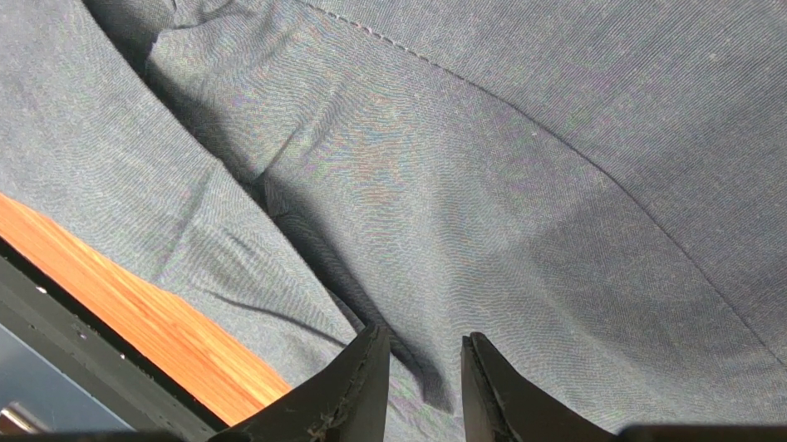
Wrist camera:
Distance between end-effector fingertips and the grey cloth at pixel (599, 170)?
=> ~6.4 cm
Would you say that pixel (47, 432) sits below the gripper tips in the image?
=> yes
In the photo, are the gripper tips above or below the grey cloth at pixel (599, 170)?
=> below
